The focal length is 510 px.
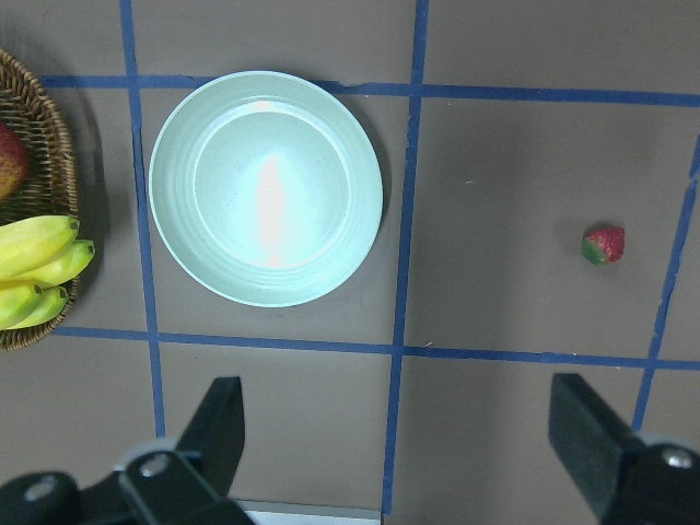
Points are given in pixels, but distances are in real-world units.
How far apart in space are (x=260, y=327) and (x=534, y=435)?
291 mm

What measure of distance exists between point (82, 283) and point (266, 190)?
0.668 feet

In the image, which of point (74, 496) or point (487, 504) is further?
point (487, 504)

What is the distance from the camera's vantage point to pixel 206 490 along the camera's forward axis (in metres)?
0.088

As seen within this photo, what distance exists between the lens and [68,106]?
0.437m

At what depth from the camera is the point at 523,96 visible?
41.7 centimetres

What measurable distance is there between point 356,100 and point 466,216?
13.7 centimetres

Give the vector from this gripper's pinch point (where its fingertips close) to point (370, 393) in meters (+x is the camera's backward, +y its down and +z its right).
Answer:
(-0.346, 0.092, 0.000)

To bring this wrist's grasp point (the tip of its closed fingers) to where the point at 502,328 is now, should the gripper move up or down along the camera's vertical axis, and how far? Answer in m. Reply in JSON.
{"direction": "down", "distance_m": 0.025}

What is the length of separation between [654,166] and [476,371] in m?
0.238

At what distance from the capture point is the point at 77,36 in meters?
0.420

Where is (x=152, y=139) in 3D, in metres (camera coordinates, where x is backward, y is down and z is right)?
(-0.442, -0.105, -0.178)

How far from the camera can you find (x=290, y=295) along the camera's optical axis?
456 mm

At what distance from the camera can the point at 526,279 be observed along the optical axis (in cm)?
46.2

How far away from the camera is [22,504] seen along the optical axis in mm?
88

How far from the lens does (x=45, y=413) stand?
1.742ft

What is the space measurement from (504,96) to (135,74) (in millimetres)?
307

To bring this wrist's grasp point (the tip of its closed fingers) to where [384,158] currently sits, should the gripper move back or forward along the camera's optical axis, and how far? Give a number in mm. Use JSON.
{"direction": "forward", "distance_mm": 278}

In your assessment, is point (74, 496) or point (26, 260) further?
point (26, 260)

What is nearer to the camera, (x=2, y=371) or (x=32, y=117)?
(x=32, y=117)

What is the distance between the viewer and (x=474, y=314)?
0.475 m

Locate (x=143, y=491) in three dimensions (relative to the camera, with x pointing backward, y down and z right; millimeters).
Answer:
(-91, 41, -38)

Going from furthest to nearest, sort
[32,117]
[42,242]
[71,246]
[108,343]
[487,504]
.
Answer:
1. [487,504]
2. [108,343]
3. [32,117]
4. [71,246]
5. [42,242]

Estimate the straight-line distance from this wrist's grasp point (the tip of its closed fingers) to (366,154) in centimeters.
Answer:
28.6

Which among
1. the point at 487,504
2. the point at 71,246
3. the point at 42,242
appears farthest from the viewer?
the point at 487,504

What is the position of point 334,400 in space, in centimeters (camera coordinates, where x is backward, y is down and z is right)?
(-50.9, 14.0, -2.5)

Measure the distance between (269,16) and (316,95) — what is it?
0.075 m
